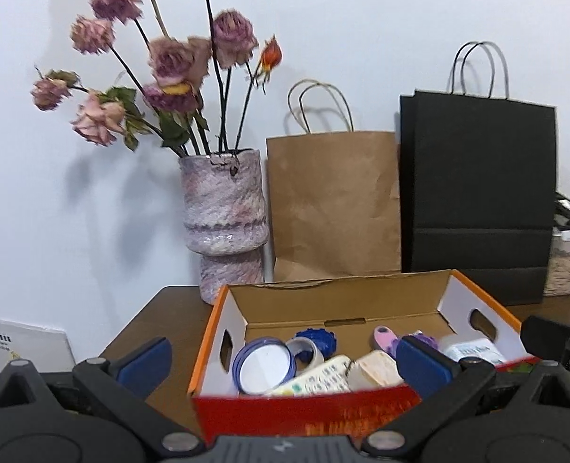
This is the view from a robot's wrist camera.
nearer to lens (the surface at <234, 265> / the surface at <275, 419>): The surface at <275, 419>
the surface at <514, 409> distance to camera: 5.9 centimetres
the surface at <318, 286> distance from viewpoint: 47.5 centimetres
viewer distance to the surface at <309, 447>: 5.5 centimetres
